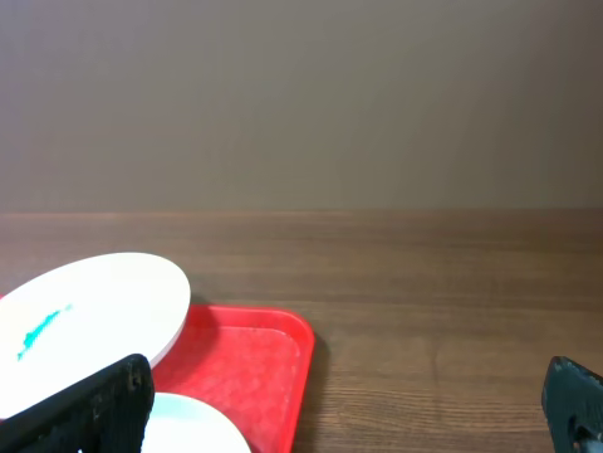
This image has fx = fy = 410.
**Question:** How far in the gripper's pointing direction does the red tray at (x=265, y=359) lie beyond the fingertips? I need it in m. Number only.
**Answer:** 0.195

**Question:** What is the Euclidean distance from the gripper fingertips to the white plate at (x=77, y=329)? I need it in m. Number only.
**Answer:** 0.386

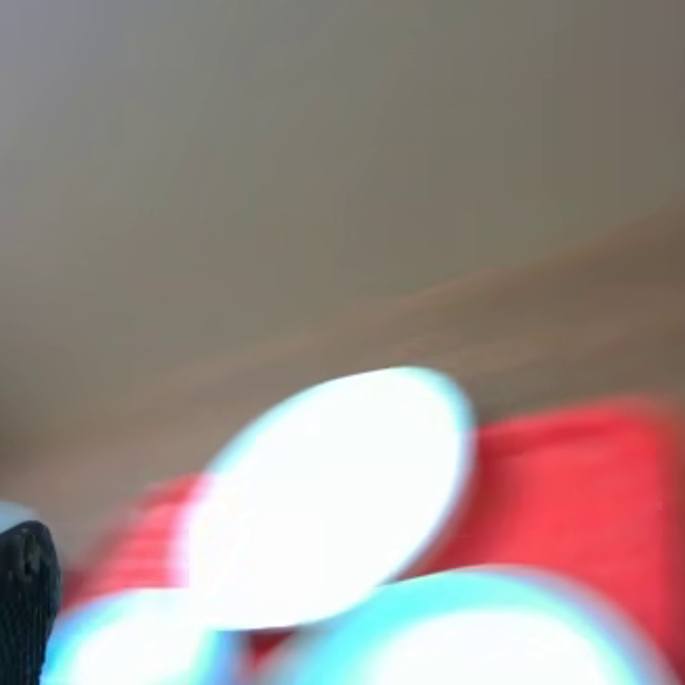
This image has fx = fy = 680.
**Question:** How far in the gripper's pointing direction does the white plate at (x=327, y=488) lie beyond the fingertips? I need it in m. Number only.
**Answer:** 0.287

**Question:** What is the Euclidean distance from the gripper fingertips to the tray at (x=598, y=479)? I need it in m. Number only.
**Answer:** 0.276

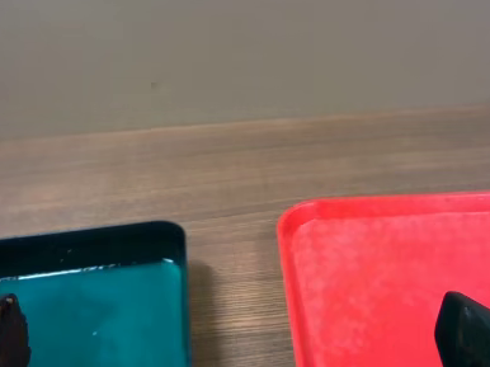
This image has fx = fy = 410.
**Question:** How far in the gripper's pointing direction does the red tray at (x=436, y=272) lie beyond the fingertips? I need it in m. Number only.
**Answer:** 0.188

